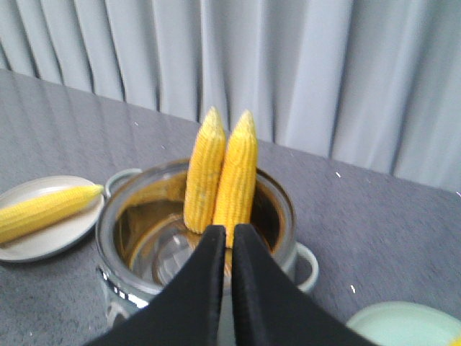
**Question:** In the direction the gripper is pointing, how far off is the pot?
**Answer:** 31.9 cm

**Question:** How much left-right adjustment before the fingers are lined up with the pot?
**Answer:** left 11.4 cm

